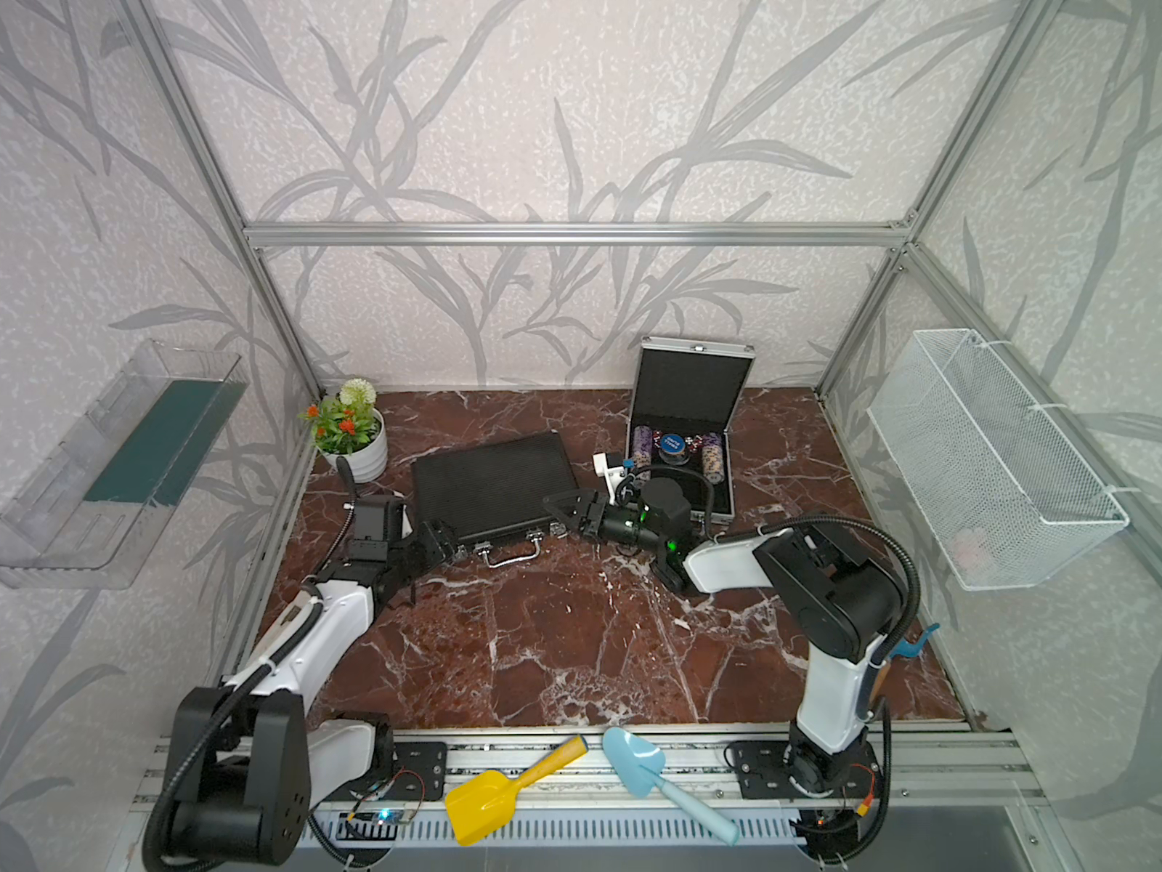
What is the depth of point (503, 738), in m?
0.794
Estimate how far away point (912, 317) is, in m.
0.988
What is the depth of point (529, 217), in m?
0.961
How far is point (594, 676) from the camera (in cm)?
83.4
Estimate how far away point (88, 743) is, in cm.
66.7
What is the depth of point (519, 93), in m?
0.809
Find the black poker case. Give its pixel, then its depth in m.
(504, 490), 1.001 m
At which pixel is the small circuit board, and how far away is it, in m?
(394, 814), 0.718 m
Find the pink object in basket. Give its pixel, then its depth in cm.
(964, 543), 75.3 cm
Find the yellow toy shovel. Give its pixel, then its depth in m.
(481, 804), 0.720 m
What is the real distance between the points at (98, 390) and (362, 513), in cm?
36.8
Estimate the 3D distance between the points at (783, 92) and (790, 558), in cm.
71.2
